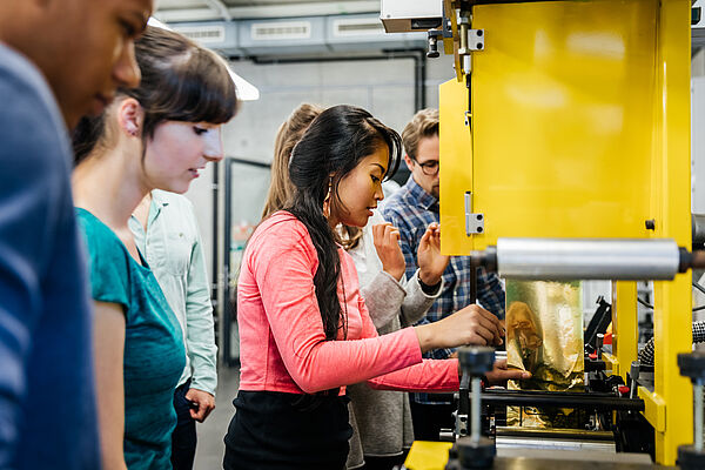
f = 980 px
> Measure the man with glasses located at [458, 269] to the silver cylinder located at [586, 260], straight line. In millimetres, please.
1184 millimetres
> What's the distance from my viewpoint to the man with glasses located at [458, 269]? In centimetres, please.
262.5 centimetres
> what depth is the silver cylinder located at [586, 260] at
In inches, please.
56.8 inches
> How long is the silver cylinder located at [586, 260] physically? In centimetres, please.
26.8 centimetres
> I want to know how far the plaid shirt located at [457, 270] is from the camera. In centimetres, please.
262.5 centimetres
